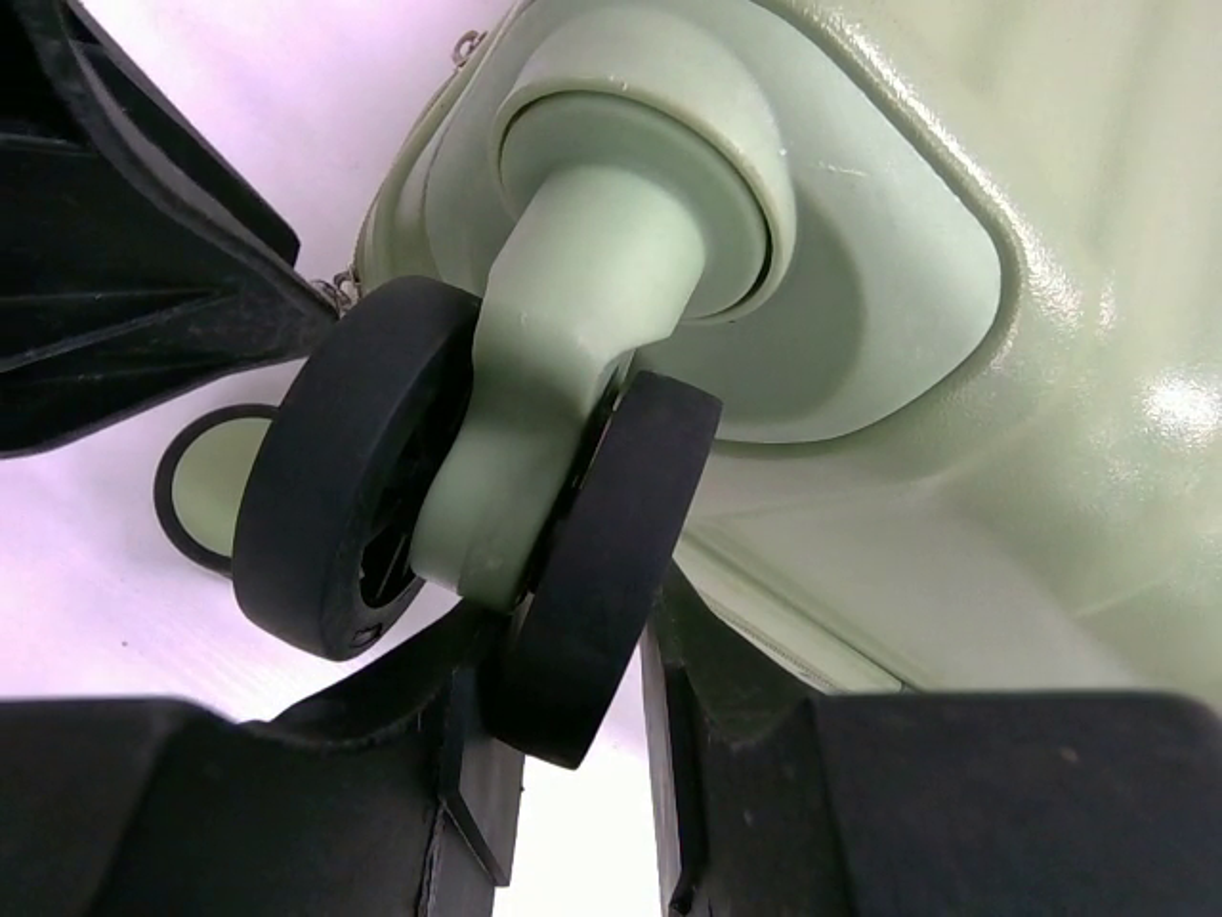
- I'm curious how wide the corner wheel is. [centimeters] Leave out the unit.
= 1.6
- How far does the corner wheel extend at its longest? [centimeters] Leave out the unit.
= 5.5
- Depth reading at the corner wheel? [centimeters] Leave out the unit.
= 9.8
